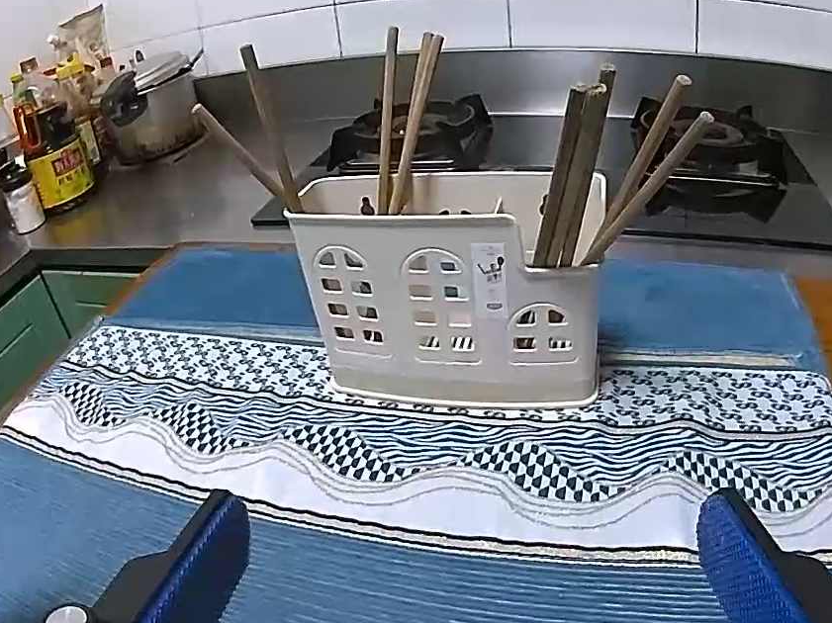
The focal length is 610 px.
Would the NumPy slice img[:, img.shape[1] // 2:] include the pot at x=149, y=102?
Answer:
no
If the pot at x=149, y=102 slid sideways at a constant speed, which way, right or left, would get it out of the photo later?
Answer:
right
